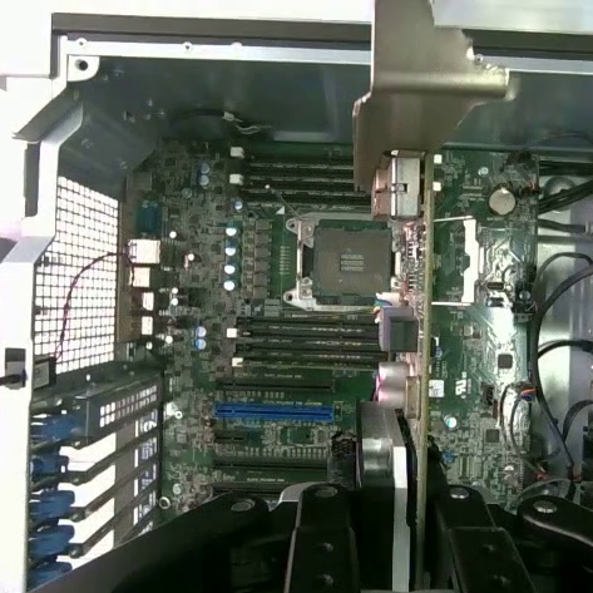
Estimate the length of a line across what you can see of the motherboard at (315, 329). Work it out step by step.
True size ≈ 28.9 cm
Edges: (142, 329), (524, 329)
Apparent size = 524 - 142 = 382 px
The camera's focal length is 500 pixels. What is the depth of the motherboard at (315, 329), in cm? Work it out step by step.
Depth = focal length × true size / apparent size = 500 × 28.9 / 382 = 37.8 cm
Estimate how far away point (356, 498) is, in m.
0.11
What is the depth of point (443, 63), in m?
0.09
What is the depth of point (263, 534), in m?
0.10
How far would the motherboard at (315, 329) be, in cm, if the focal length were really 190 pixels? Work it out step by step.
Depth = focal length × true size / apparent size = 190 × 28.9 / 382 = 14.4 cm
